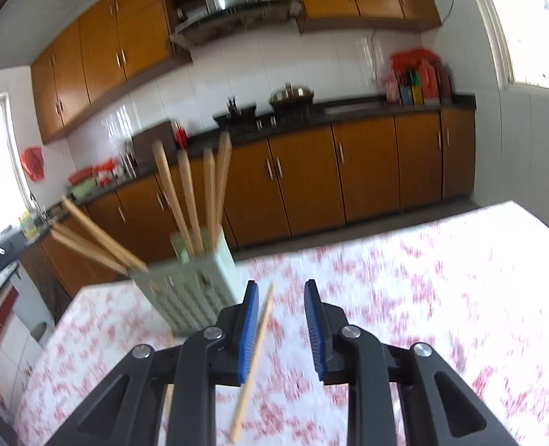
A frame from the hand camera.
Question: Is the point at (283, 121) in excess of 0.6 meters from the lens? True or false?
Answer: true

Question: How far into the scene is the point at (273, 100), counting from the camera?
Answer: The point at (273, 100) has a depth from the camera of 1.44 meters.

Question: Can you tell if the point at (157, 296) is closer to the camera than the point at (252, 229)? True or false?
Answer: true

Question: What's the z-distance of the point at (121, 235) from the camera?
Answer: The point at (121, 235) sits 1.61 meters from the camera.

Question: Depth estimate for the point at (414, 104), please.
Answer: From where the picture was taken, the point at (414, 104) is about 1.41 meters away.

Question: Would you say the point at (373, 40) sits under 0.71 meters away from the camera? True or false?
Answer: false

